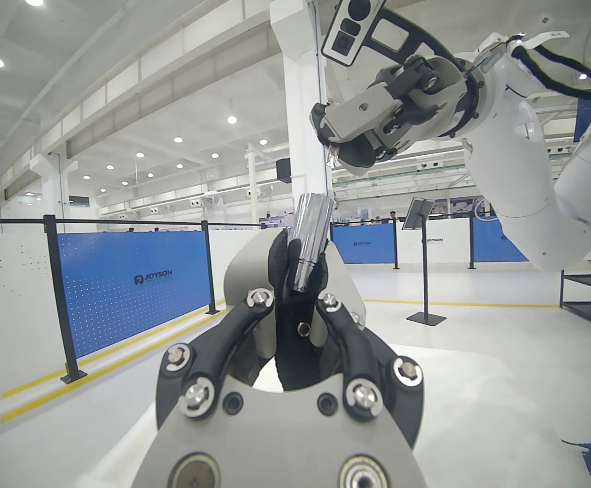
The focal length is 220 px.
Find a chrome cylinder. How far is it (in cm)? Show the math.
Position in the image: (315, 207)
Opposite edges: (296, 291), (318, 193)
Span in the image = √((318 − 296)² + (291 − 193)²) = 100 px
Physical span ≈ 5.1 cm
Depth = focal length × physical span / span in the image = 220 × 5.1 / 100 = 11.2 cm
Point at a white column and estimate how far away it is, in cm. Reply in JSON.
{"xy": [292, 17], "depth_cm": 264.5}
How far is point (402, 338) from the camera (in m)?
1.901
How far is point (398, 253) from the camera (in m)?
4.888
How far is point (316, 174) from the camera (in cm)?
481.6
